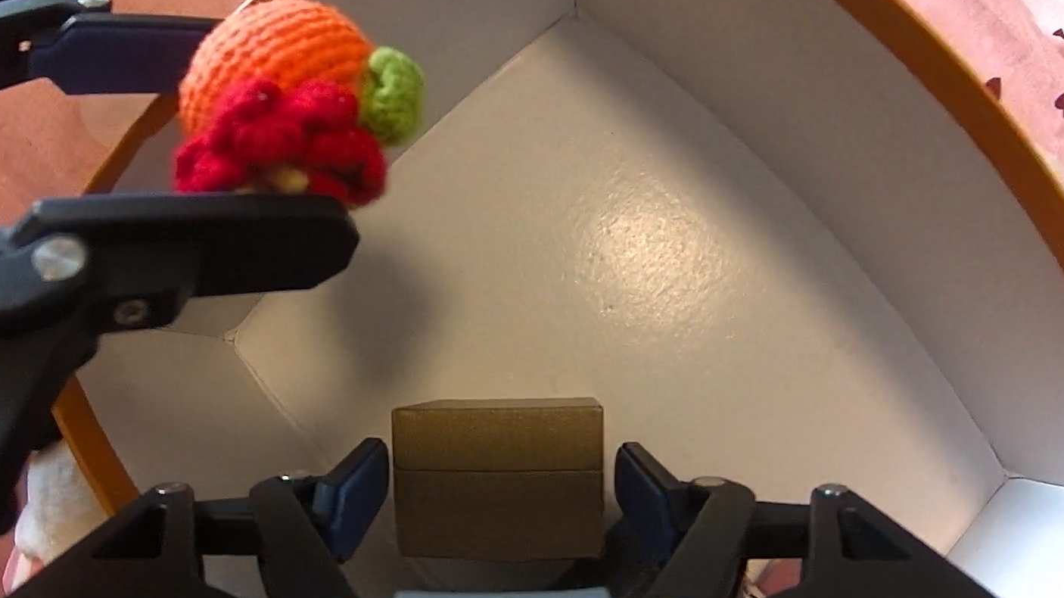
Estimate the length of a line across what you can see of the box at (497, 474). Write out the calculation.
Physical size ≈ 3.9 cm
Opposite edges: (496, 401), (499, 561)
Apparent size = √((499 - 496)² + (561 - 401)²) = 160 px
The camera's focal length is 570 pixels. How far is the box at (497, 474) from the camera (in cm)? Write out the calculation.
Depth = focal length × physical size / apparent size = 570 × 3.9 / 160 = 13.9 cm
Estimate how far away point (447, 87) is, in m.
0.212
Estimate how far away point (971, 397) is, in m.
0.169
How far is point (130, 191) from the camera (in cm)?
12.7
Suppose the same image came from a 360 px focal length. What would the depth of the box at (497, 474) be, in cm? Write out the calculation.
Depth = focal length × physical size / apparent size = 360 × 3.9 / 160 = 8.8 cm
